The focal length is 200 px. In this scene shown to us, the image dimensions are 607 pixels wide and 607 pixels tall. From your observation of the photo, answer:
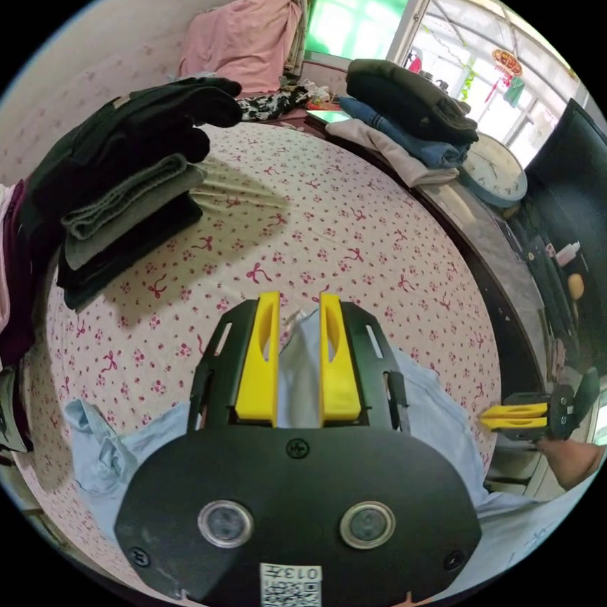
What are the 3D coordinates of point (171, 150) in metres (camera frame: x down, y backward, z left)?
(-0.187, -0.166, 0.163)

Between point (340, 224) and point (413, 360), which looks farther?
point (340, 224)

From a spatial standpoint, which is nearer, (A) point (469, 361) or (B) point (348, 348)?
(B) point (348, 348)

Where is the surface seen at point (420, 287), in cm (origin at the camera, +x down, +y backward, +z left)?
(-2.6, -29.9, -19.6)

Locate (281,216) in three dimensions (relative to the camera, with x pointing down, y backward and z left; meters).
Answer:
(-0.141, -0.301, 0.035)

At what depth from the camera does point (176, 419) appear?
177 millimetres

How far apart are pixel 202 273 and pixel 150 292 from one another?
0.264 feet

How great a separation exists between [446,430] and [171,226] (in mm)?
516

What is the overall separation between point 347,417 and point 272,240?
263 millimetres

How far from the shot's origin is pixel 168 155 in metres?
0.170

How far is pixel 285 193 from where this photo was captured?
12.67 inches

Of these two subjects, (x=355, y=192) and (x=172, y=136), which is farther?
(x=355, y=192)

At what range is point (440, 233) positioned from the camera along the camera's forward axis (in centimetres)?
36.8

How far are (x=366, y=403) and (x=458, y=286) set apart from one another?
1.274 feet

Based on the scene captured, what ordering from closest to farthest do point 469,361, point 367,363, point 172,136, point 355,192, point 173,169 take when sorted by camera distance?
1. point 367,363
2. point 172,136
3. point 173,169
4. point 469,361
5. point 355,192

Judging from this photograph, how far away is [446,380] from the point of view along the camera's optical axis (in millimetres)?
249

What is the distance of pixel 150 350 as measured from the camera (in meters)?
0.198

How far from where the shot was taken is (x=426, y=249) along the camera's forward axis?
1.103ft

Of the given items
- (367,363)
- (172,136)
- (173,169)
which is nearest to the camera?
(367,363)

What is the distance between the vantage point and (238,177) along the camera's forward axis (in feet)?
1.054

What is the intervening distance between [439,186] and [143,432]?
78.7 centimetres

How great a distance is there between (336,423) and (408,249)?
13.68 inches

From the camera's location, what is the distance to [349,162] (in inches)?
15.83
